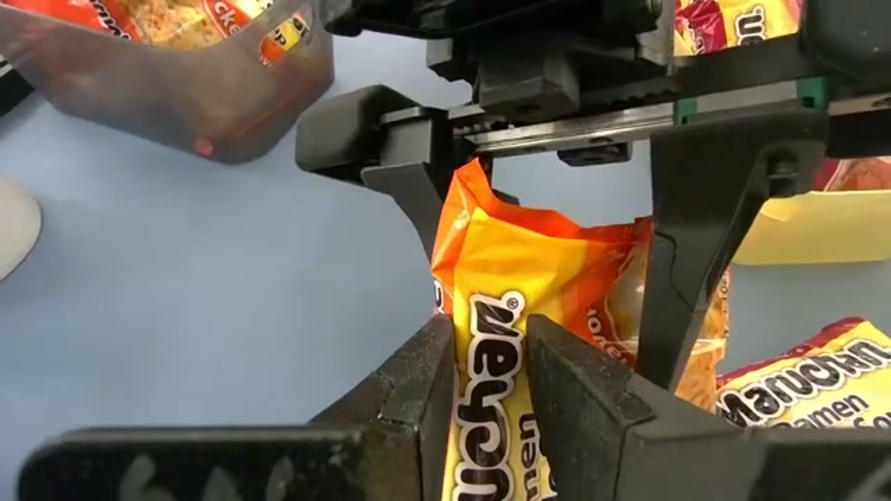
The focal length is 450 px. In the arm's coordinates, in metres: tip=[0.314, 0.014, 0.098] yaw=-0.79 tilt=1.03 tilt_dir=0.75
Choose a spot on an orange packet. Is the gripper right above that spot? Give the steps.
Orange packet: at (542, 279)
Where the gripper would land: (491, 333)
Gap right in the image ≈ 0.011 m
Gap up in the image ≈ 0.008 m
Image right, in the arm's axes = (cos(yaw), sin(yaw)) = (cos(-0.79), sin(-0.79)) = (0.704, -0.710)
Image up, in the arm's axes = (-sin(yaw), cos(yaw)) = (0.710, 0.704)
Move = gap right × image right + gap up × image up = 0.011 × (0.704, -0.710) + 0.008 × (0.710, 0.704) = (0.013, -0.002) m
New position = tip + move = (0.314, 0.014) + (0.013, -0.002) = (0.327, 0.012) m
Length of the move = √(0.013² + (-0.002)²) = 0.013 m
Lined up (within 0.02 m)? 0.013 < 0.02, so yes
